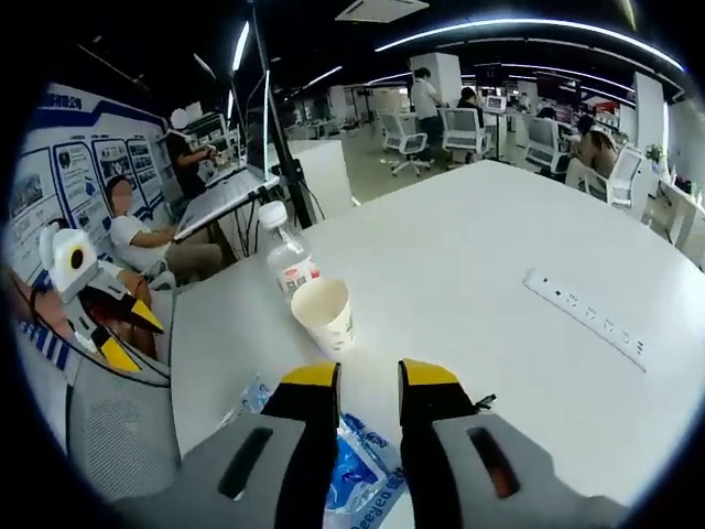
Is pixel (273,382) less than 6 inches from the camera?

Nope

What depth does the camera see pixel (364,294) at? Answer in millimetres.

Close to 352 millimetres.

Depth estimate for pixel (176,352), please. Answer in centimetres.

Roughly 29.6 centimetres from the viewpoint.

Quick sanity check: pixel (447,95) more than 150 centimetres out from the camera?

Yep

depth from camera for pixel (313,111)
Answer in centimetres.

Estimated at 447.6 centimetres.

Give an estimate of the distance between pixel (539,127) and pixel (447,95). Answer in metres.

About 2.358 metres, straight-line.

